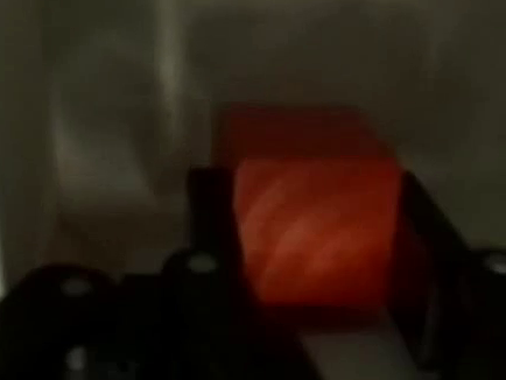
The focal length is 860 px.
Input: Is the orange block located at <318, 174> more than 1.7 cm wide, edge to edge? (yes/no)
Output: yes
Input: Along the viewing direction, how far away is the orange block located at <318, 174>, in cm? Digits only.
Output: 15.0
